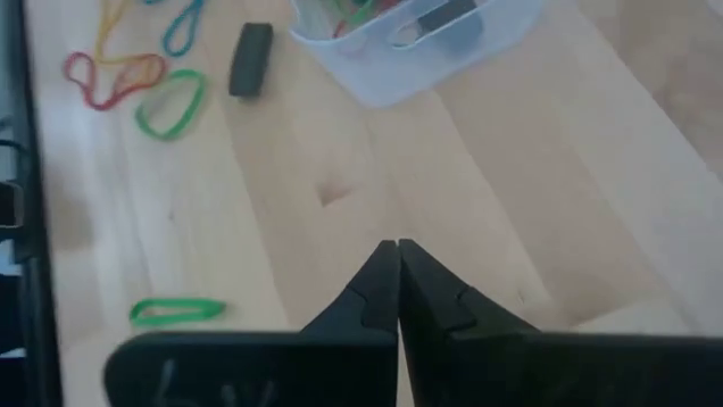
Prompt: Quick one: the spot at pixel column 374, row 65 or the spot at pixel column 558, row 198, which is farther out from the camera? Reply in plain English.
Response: It would be the spot at pixel column 374, row 65.

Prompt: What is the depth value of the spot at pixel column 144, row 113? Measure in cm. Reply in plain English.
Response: Maybe 30.1 cm.

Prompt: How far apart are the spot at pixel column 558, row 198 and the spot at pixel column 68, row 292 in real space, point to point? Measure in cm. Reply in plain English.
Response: Around 34.6 cm, point to point.

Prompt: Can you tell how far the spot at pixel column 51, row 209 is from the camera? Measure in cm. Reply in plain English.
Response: Looks like 30.7 cm.

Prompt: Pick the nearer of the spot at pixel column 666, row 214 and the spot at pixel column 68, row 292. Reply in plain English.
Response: Should be the spot at pixel column 666, row 214.

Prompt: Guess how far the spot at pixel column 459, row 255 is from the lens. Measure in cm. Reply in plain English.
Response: That's 20.0 cm.

